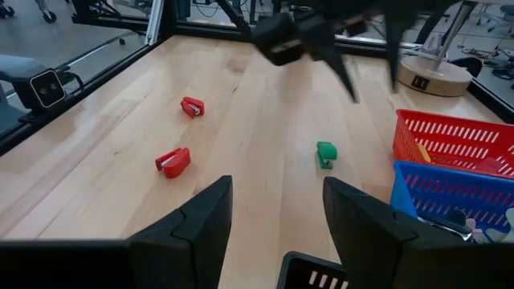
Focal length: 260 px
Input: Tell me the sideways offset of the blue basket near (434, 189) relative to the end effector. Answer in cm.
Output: Approximately 16.9 centimetres to the right.
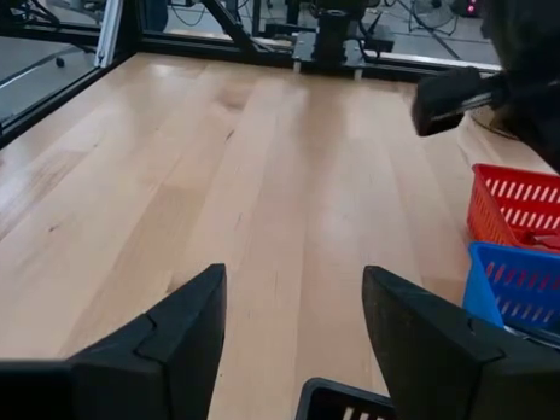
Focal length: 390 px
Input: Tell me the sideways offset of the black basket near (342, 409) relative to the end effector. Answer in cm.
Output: Approximately 2.5 centimetres to the right.
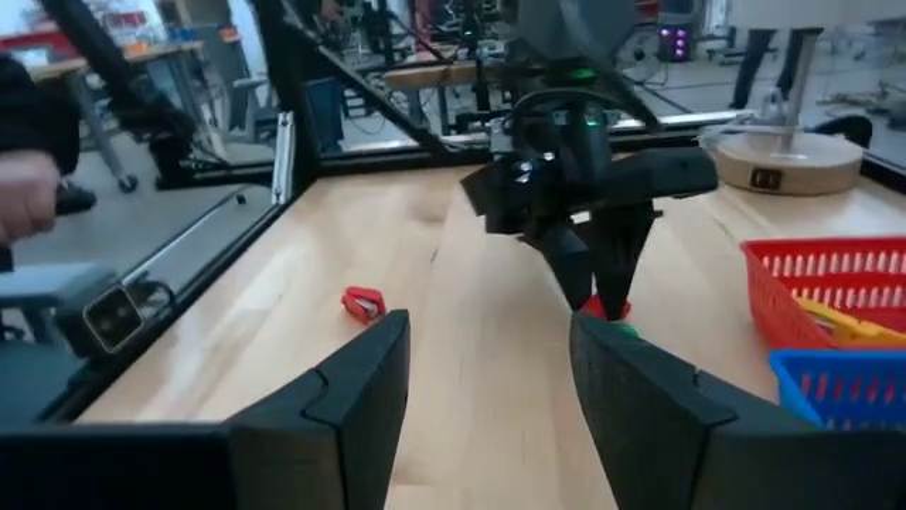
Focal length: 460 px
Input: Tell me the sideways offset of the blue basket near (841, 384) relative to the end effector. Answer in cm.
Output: Approximately 17.8 centimetres to the right.
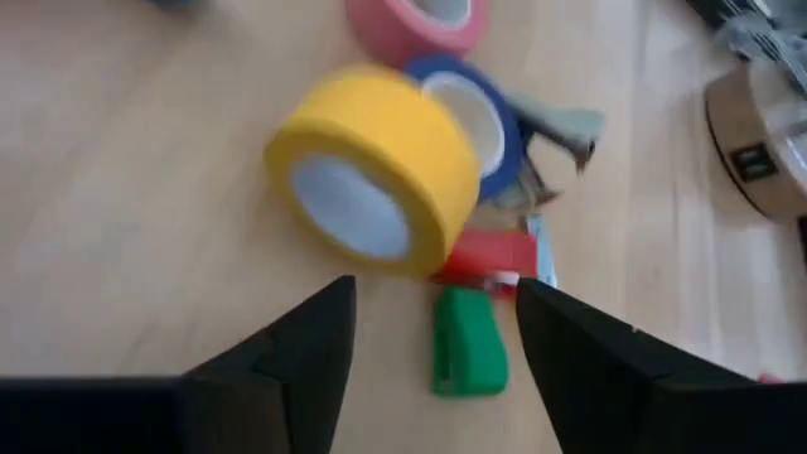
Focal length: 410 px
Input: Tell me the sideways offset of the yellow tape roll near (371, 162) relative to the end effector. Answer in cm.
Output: Approximately 1.7 centimetres to the left.
